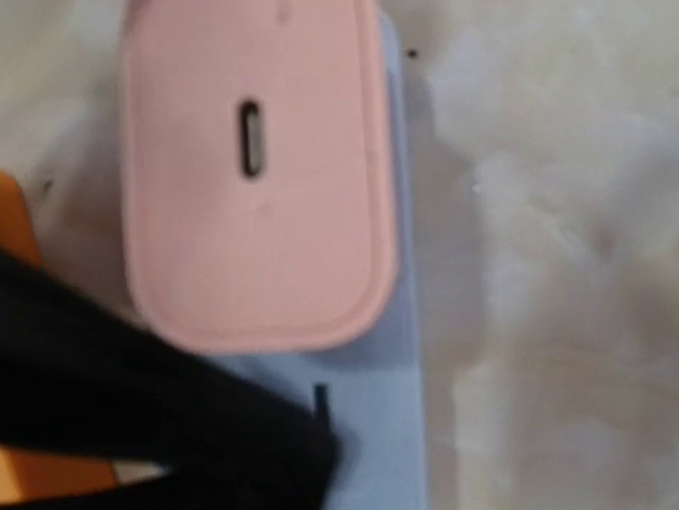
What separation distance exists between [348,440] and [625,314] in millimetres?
58

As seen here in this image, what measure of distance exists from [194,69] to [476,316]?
0.236ft

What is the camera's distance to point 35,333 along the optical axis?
0.067 metres

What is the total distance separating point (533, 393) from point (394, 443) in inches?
1.47

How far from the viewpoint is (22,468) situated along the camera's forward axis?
124 mm

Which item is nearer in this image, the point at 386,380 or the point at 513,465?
the point at 386,380

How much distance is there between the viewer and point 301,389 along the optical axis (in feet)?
0.373

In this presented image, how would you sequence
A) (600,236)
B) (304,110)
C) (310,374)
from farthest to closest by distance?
1. (600,236)
2. (310,374)
3. (304,110)

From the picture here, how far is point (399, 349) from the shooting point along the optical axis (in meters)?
0.111

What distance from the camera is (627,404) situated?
13.3 centimetres

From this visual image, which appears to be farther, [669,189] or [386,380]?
[669,189]

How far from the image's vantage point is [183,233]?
95mm

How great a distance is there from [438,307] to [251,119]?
61mm

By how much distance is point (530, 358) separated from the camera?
0.137 m

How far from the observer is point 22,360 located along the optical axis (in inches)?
2.42

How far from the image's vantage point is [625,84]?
0.134 m

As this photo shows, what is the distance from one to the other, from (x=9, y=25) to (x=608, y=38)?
12.9 cm

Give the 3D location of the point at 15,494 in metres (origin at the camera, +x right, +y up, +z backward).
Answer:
(-0.057, -0.042, -0.121)

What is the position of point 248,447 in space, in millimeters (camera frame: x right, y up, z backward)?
(-11, -24, -90)

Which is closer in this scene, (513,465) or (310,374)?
(310,374)

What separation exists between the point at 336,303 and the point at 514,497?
0.070 metres

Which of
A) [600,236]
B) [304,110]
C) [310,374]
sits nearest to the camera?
[304,110]

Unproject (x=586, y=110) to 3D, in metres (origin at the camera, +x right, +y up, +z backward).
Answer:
(0.046, 0.027, -0.135)
